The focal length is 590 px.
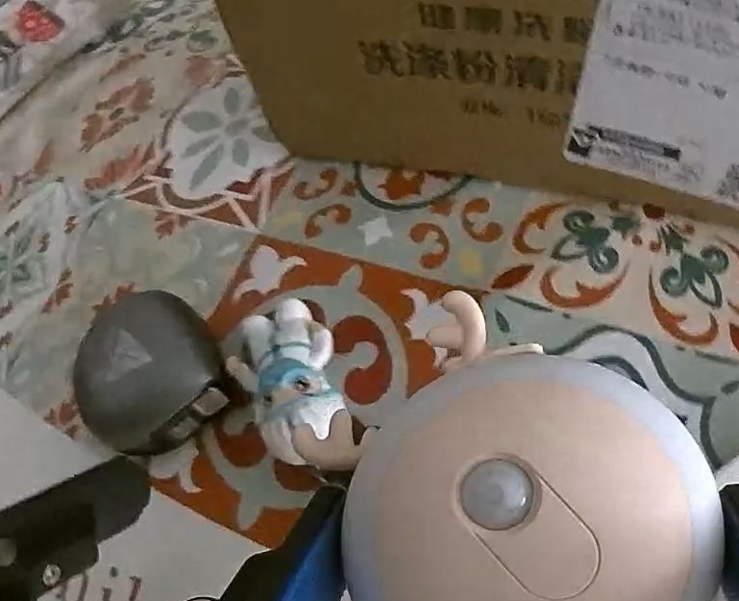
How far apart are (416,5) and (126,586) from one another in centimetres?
20.1

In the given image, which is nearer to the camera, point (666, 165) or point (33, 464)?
point (666, 165)

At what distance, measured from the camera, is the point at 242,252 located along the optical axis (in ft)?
0.74

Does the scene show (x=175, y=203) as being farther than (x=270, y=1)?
Yes

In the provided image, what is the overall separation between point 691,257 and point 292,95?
154 millimetres

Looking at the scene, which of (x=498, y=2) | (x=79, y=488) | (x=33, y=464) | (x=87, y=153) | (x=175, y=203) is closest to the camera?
(x=79, y=488)

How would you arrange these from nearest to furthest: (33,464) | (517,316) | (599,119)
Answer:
1. (599,119)
2. (517,316)
3. (33,464)

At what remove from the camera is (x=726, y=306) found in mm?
169

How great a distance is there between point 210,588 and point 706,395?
166 millimetres

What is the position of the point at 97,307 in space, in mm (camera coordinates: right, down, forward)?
(-117, 1, 234)

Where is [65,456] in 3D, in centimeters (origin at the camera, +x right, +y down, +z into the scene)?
(-12.2, 5.5, 20.4)

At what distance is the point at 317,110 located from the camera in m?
0.21

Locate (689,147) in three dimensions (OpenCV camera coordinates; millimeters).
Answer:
(93, -48, 155)

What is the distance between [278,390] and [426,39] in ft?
0.36

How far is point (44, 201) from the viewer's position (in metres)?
0.28

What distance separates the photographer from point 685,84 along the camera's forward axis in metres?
0.14

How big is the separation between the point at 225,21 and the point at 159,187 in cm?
9.6

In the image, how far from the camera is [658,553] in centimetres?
8.1

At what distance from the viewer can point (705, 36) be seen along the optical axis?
12.0cm

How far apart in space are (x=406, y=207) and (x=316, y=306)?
0.162ft

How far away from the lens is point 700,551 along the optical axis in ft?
0.27

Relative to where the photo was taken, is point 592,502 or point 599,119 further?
point 599,119

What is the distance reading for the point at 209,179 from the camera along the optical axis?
25.3cm
